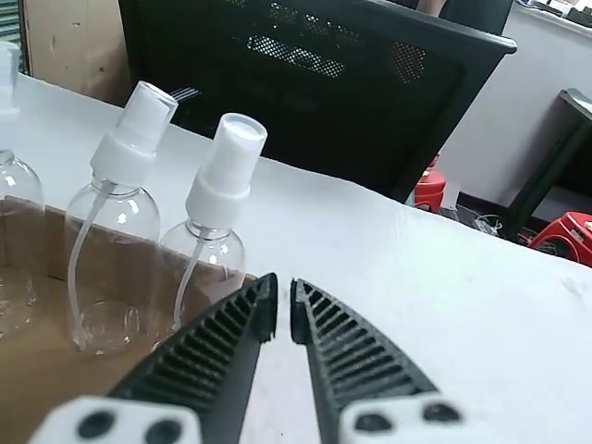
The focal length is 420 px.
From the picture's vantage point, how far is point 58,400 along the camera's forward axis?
0.227 metres

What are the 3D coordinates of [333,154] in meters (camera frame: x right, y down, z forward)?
(0.043, -0.100, 0.613)

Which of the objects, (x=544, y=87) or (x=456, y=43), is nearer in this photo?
(x=456, y=43)

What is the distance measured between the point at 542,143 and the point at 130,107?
5.847 feet

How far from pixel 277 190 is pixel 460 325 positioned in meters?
0.215

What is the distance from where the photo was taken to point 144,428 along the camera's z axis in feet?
0.239

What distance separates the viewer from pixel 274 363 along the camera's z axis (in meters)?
0.272

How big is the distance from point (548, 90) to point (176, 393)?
1785mm

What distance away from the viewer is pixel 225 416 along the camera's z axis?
93 mm

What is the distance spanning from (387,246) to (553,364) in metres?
0.171

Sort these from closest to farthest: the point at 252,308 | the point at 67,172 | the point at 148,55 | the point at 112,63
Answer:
1. the point at 252,308
2. the point at 67,172
3. the point at 148,55
4. the point at 112,63

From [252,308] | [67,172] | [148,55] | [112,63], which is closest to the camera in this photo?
[252,308]

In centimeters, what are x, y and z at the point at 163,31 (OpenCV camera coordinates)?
(-18.7, -25.3, 55.7)

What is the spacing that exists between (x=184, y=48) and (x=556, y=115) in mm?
1502

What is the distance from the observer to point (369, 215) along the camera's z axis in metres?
0.451

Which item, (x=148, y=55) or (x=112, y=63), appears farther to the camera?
(x=112, y=63)

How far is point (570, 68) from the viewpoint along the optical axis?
4.835 ft

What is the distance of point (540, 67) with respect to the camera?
58.78 inches

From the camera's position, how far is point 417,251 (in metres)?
0.425

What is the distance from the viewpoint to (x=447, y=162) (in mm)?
1757

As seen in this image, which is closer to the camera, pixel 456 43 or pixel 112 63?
pixel 456 43

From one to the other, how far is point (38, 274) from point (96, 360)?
0.200 feet

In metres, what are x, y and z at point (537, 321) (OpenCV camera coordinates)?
(0.219, 0.093, 0.392)
